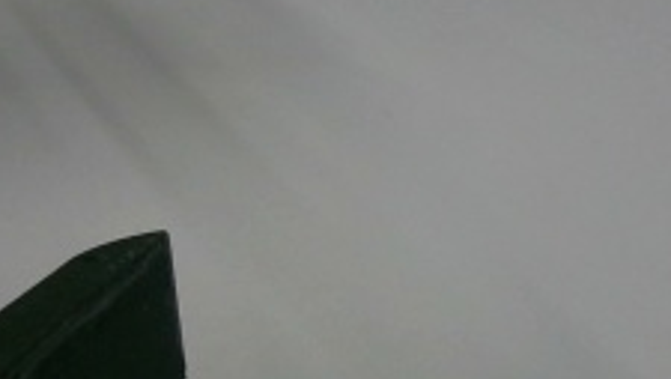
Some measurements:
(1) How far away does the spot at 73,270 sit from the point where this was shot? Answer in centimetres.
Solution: Its depth is about 7.9cm.
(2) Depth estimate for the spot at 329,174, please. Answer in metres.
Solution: Roughly 0.258m.
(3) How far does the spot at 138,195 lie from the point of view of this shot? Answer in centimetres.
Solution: Somewhere near 25.3cm.
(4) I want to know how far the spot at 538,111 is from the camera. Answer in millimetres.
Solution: I'd say 283mm.
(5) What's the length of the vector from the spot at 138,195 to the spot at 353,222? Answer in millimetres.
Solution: It comes to 81mm.
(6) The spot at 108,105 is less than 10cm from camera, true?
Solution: No.
